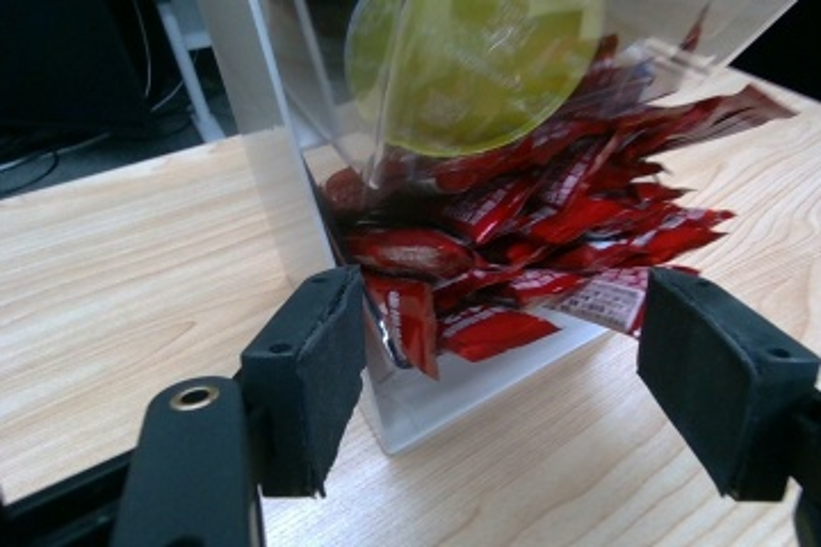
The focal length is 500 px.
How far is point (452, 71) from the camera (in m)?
0.101
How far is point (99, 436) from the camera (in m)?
0.209
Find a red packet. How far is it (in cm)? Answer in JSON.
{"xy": [489, 329], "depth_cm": 13.4}
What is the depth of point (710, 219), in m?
0.173
